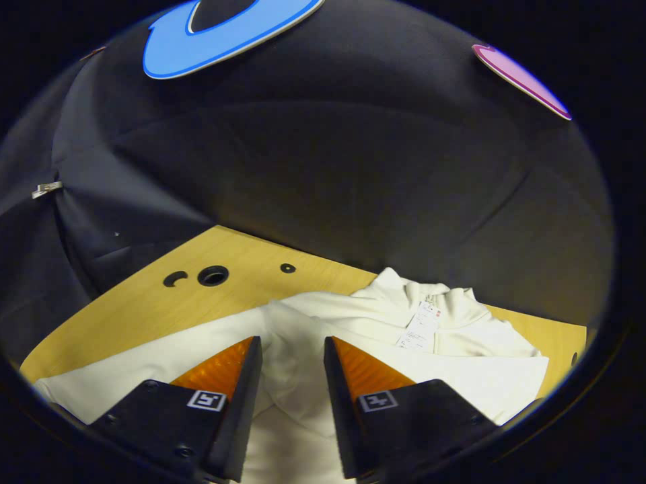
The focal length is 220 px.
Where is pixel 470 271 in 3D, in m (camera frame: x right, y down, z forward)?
(0.229, 0.047, 0.274)

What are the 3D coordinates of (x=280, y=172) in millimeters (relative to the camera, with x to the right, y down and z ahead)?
(-46, -90, 231)

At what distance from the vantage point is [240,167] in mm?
229

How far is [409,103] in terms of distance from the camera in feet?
0.474

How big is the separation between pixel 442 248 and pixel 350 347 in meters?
0.221

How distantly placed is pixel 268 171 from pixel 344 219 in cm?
11.9

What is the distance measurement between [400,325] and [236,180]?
278 millimetres

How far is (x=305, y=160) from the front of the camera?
0.217 m

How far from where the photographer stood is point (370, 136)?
0.185 m

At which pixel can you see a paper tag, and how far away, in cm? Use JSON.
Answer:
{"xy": [419, 326], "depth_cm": 21.6}

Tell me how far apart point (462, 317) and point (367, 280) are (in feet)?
0.516

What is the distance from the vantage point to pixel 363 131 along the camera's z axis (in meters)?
0.182

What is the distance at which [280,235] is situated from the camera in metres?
0.326

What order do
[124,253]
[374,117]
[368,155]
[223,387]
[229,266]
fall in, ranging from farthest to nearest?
[124,253] → [229,266] → [368,155] → [374,117] → [223,387]

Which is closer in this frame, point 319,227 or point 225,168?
point 225,168

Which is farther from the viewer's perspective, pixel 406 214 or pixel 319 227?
pixel 319 227

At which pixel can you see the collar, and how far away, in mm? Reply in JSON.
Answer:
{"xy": [443, 302], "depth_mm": 251}

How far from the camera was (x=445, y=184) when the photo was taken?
198 millimetres

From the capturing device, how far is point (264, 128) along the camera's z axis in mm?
188
